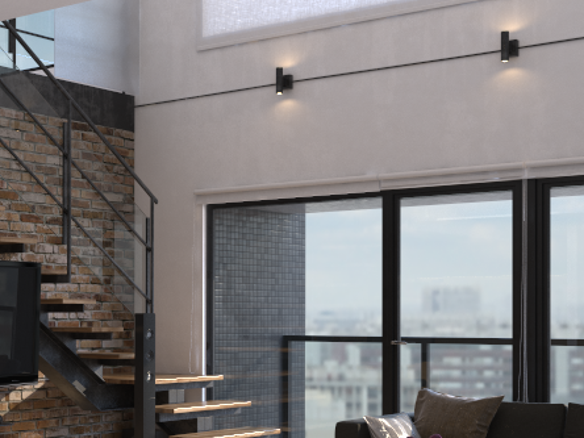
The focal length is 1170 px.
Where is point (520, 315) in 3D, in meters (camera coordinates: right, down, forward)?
(1.43, 0.61, 7.43)

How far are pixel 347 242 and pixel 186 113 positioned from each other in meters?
1.77

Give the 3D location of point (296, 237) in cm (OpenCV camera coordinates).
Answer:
(3, 14, 848)

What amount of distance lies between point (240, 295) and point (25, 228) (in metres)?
1.66

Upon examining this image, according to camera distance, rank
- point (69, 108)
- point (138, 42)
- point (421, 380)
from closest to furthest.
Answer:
point (69, 108), point (421, 380), point (138, 42)

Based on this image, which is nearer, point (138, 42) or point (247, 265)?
point (247, 265)

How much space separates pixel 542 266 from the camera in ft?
24.3

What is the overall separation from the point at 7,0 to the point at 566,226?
14.6ft

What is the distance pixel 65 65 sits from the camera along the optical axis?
866 centimetres

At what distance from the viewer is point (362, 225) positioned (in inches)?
322

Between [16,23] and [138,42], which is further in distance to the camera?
[138,42]

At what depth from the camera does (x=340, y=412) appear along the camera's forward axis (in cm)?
816

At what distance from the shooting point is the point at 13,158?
7.00 m

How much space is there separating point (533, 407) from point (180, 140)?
11.9ft

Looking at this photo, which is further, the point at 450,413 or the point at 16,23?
the point at 16,23

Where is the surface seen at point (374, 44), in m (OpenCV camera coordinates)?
(0.56, -1.19, 8.15)

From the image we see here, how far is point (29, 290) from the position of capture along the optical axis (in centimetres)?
705

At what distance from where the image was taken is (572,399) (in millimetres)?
7250

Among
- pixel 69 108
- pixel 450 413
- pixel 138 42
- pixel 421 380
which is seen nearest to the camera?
pixel 450 413

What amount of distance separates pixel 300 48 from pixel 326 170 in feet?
3.03

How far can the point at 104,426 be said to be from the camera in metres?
8.88

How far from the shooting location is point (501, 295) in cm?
757

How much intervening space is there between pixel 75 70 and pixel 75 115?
33 cm
